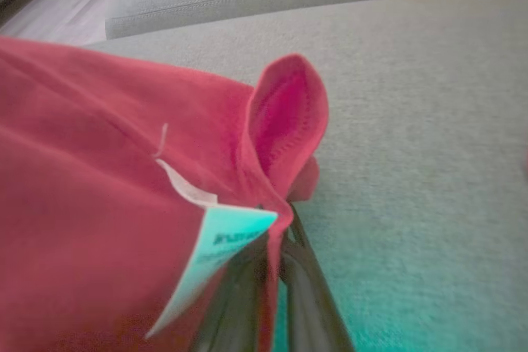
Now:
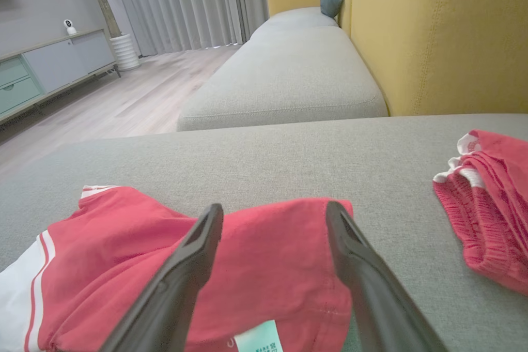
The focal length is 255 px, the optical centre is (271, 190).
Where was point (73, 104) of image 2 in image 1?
[18, 14]
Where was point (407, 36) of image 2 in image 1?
out of view
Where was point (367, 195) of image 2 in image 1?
[380, 181]
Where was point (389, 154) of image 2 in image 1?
[428, 75]
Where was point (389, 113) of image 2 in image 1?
out of view
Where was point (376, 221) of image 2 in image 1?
[396, 255]
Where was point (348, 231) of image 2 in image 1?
on the gripper
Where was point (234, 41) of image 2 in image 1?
out of view
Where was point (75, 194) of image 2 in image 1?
out of view
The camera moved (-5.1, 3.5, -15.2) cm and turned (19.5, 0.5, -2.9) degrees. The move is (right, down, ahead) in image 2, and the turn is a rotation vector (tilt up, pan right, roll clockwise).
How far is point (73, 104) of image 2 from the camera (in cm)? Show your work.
Match in image 1: (18, 14)
Lens distortion: too large to triangulate
Depth by eye ~ 225.1 cm
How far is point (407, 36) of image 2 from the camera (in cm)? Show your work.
Match in image 1: out of view, so can't triangulate
Depth by eye ~ 50.9 cm
